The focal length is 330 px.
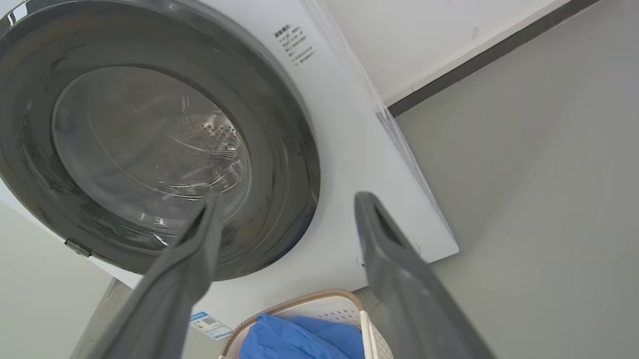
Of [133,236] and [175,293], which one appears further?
[133,236]

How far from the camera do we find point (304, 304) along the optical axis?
589 millimetres

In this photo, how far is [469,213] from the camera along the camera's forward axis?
721mm

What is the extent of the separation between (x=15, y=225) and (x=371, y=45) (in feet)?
4.50

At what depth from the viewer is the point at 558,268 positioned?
1.822 ft

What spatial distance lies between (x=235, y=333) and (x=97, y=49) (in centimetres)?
52.3

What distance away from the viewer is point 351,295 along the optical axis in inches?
20.93

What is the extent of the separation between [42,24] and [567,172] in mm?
851

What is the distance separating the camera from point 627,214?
0.56 meters

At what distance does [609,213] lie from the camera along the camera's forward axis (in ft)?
1.87

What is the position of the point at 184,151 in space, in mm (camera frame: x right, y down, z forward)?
(-221, -47, 524)

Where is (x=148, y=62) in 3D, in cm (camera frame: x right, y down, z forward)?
(-19.9, -13.8, 36.8)

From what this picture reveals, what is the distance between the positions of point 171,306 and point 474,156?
33.53 inches

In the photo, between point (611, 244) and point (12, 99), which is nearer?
point (12, 99)

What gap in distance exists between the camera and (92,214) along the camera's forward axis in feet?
1.75

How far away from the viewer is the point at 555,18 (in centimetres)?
96.4
